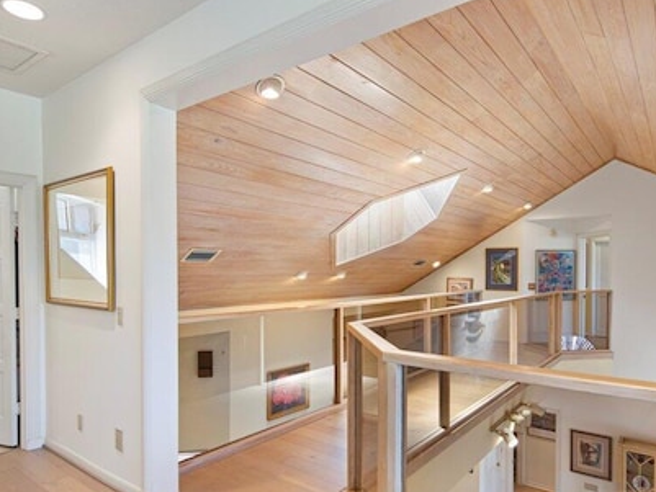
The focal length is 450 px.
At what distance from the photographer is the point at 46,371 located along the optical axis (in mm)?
3242

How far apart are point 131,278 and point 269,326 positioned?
2.88 m

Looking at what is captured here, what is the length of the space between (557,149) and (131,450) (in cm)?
460

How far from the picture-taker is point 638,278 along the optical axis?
5529 millimetres

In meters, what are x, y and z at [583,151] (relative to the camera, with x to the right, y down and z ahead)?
(2.91, -1.06, 4.93)

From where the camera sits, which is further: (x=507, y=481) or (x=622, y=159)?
(x=622, y=159)

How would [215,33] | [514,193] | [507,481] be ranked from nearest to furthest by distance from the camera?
[507,481] → [215,33] → [514,193]

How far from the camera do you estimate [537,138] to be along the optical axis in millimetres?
4071

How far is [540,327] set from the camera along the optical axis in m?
5.63

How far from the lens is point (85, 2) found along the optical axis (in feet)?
7.15

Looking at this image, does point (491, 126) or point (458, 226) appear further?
point (458, 226)

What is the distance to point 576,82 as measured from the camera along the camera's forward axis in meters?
3.01

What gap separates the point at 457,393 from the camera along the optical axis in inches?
73.8

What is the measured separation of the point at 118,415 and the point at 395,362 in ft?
5.98

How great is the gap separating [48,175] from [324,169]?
188cm

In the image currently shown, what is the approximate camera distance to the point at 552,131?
4.02 metres

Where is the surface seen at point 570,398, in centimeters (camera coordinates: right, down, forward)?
(74, 46, 126)

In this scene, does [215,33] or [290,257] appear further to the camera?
[290,257]

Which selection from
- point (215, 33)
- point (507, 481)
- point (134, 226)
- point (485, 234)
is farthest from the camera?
point (485, 234)

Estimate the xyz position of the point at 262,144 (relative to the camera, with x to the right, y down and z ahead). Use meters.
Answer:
(-0.40, -0.63, 2.95)

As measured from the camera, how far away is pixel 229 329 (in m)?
5.15

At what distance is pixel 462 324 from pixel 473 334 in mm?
361

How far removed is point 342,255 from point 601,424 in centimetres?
371
